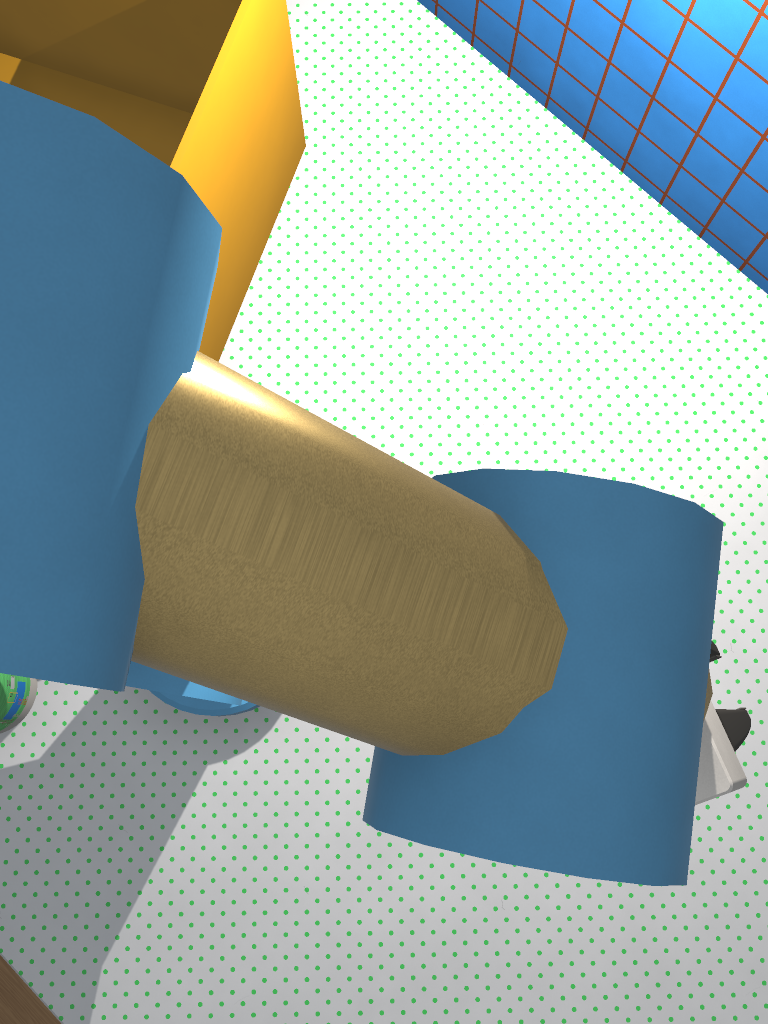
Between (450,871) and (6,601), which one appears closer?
(6,601)

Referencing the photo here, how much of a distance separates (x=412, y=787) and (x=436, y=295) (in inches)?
22.02

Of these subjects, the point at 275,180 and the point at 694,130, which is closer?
the point at 694,130

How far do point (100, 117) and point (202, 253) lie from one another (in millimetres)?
672

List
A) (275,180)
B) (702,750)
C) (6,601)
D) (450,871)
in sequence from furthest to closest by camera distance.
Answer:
(275,180), (450,871), (702,750), (6,601)

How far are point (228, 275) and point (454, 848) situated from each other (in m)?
0.541

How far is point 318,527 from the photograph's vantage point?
0.785 feet

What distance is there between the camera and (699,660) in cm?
30.3

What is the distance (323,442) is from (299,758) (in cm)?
50.7

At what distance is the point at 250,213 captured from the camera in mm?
733

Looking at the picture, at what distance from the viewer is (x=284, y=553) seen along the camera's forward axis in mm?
234

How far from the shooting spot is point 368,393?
775 millimetres

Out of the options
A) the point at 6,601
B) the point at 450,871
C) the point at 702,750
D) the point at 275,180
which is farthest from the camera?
the point at 275,180

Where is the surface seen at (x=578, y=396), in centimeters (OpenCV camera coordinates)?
(14.9, -8.9, 77.4)

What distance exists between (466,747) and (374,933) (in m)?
0.468

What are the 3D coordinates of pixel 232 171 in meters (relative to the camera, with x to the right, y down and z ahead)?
(-0.100, -0.224, 0.664)

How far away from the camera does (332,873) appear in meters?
0.702

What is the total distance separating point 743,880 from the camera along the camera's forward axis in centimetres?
70.1

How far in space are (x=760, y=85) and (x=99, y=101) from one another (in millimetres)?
511

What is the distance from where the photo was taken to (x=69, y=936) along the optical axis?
69.4 centimetres

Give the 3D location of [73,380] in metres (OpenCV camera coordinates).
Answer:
(-0.061, -0.026, 0.197)

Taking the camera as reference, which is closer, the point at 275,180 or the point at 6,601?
the point at 6,601

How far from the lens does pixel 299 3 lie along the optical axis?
0.846 m
